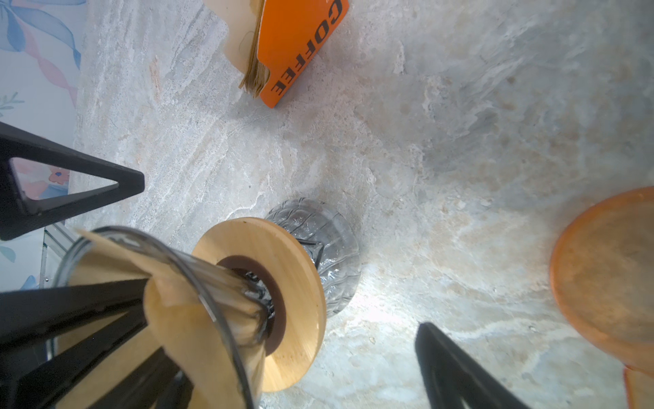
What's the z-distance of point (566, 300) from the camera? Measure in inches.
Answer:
6.2 inches
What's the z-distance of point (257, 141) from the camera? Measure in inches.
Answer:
10.2 inches
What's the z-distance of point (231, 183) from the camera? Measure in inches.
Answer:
10.9 inches
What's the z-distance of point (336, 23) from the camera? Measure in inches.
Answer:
8.3 inches
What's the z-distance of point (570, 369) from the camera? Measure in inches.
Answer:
6.5 inches
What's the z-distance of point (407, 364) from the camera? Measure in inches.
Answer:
8.2 inches
